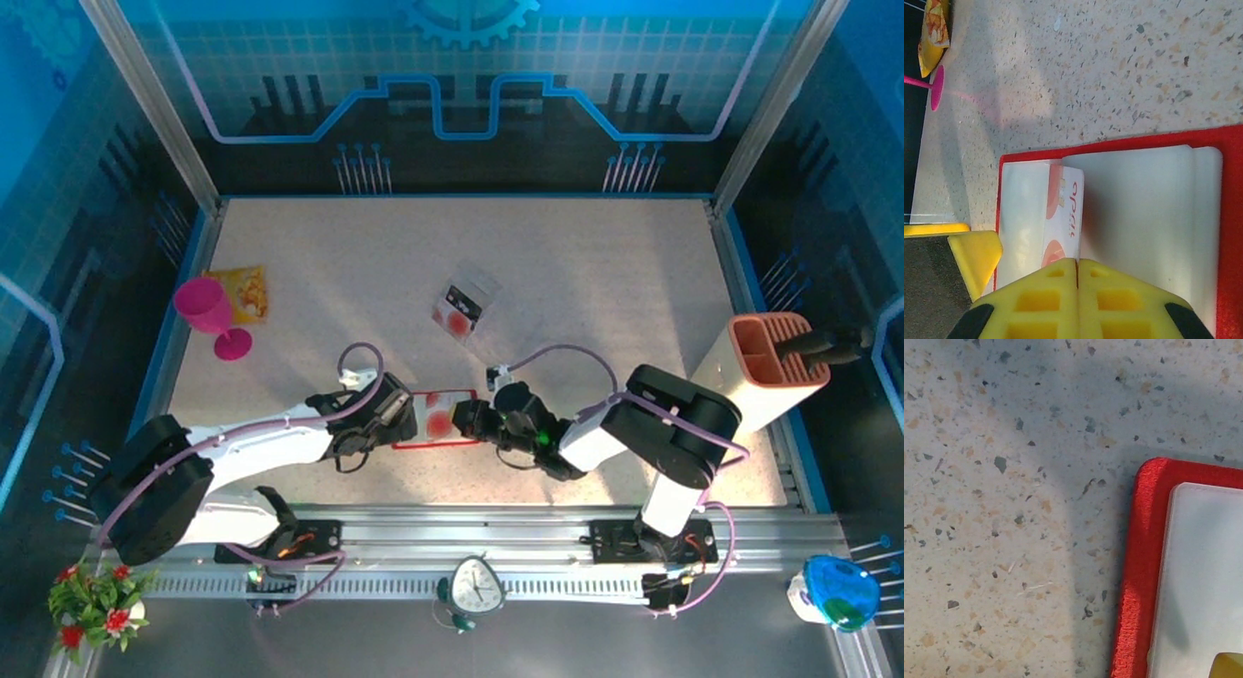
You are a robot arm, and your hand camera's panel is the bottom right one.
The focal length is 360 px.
In the eye-in-hand camera, the up/down gap between the gripper's aim and the glossy red rectangular wallet at (x=1137, y=597) is 1.4 centimetres up.
With respect to the gripper tips, the lateral displacement of the glossy red rectangular wallet at (x=1137, y=597) is 2.8 centimetres to the right.
The axial distance from the jaws to the glossy red rectangular wallet at (x=1137, y=597) is 1.4 centimetres.
